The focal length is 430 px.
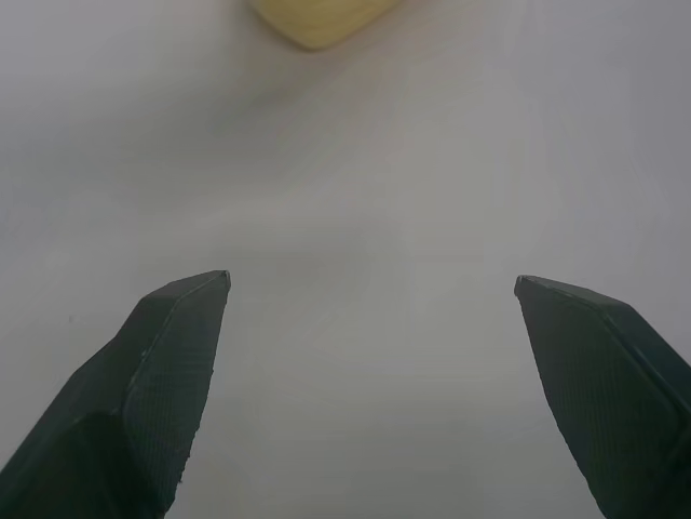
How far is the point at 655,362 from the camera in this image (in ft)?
0.204

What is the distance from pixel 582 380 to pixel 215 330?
2.83 inches

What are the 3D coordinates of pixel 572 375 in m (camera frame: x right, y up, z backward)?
(0.042, -0.021, -0.077)

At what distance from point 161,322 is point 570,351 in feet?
0.236

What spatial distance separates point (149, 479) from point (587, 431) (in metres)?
0.071

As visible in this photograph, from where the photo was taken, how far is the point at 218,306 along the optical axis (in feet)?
0.307

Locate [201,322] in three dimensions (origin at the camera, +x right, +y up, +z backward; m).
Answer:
(-0.028, -0.012, -0.083)

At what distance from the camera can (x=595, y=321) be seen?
0.071 m

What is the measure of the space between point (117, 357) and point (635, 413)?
77 millimetres

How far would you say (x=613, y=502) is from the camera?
0.066 metres

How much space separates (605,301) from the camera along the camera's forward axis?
7.4cm

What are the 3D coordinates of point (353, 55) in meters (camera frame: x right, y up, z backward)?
(0.004, 0.089, -0.185)

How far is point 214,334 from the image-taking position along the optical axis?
9.1cm

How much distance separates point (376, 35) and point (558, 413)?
17.1cm

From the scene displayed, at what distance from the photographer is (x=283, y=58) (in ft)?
0.601

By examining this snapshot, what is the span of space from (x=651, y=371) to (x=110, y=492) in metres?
0.079

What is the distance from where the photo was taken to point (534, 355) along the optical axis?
93 mm

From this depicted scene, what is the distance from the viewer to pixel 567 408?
79 millimetres
